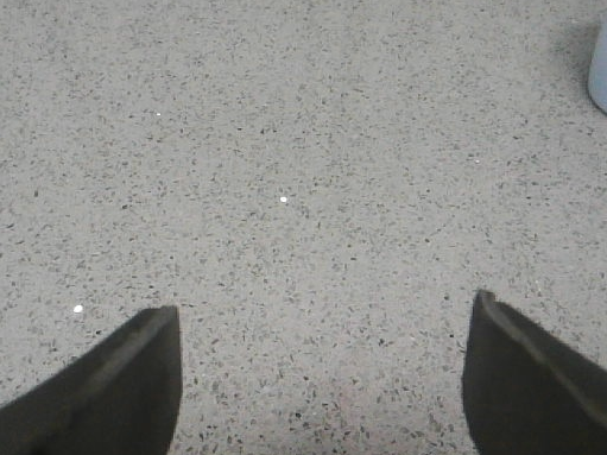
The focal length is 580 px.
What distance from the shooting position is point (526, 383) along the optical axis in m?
0.091

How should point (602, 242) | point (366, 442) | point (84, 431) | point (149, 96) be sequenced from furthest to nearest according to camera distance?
point (149, 96)
point (602, 242)
point (366, 442)
point (84, 431)

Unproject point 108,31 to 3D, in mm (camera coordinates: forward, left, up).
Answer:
(391, 130, 131)

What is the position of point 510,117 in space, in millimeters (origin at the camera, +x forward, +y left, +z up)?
(352, -127, 68)

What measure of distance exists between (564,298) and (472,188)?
0.249 feet

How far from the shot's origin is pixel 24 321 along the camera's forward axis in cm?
28.1

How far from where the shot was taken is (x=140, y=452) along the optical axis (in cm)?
9.6

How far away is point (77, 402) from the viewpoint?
0.258ft

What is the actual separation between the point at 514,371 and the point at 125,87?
0.324 meters

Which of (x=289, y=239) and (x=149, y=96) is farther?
(x=149, y=96)

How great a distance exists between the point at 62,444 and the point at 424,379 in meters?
0.214

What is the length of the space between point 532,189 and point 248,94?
7.00 inches

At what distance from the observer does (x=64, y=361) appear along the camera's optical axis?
0.889 ft

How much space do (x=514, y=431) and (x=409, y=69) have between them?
312mm

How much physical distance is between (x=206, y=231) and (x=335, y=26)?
0.181 meters

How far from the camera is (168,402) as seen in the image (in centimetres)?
10.8

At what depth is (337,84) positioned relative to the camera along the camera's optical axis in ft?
1.201

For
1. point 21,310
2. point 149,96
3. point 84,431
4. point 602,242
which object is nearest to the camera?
point 84,431

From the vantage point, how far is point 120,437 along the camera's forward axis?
0.292ft

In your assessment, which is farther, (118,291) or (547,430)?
(118,291)

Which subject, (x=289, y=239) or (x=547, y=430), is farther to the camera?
(x=289, y=239)

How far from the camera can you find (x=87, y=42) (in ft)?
1.265

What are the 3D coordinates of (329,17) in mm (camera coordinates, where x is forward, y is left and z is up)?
(401, -18, 146)
